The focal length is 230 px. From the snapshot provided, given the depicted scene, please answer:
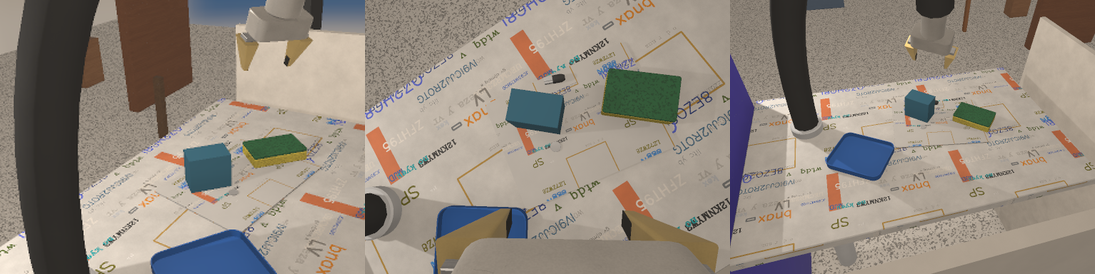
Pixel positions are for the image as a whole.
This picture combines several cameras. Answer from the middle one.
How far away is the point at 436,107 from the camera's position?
0.44 metres

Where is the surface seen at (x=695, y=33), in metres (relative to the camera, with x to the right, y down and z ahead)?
(0.255, -0.177, 0.402)

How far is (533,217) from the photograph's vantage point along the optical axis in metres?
0.39

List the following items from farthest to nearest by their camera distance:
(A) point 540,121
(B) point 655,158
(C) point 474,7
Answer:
1. (C) point 474,7
2. (B) point 655,158
3. (A) point 540,121

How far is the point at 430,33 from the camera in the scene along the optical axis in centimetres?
144.9

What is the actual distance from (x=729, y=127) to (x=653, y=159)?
13.1 cm

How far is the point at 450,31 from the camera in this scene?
56.57 inches

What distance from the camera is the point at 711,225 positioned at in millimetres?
364

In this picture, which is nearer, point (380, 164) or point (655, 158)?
point (655, 158)

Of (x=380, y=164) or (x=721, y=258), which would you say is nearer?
(x=721, y=258)

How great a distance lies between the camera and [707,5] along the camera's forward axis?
0.41 metres

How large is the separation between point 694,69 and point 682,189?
0.20 metres

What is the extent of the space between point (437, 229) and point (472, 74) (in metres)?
0.28

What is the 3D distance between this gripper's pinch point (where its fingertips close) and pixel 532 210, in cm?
26.8

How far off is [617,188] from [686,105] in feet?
0.60

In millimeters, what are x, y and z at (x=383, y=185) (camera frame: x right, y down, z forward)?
(-302, 88, 429)

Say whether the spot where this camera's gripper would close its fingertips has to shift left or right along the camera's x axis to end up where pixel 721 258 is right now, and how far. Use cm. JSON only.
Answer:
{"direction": "right", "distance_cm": 25.5}

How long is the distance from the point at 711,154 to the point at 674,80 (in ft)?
0.44

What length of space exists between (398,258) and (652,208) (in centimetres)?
44.3

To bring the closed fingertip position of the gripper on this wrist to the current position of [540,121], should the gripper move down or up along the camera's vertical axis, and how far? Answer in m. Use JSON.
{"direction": "up", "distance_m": 0.070}

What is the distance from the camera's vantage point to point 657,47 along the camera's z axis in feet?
1.33

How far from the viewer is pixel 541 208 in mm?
394

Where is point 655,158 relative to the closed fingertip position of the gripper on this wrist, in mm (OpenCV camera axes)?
(166, -14, 244)

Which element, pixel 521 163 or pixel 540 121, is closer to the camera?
pixel 540 121

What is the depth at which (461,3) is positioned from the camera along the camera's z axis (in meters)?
1.45

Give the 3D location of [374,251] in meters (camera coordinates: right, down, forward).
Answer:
(-0.308, 0.203, 0.416)

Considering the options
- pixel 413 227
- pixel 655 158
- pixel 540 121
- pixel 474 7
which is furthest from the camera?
pixel 474 7
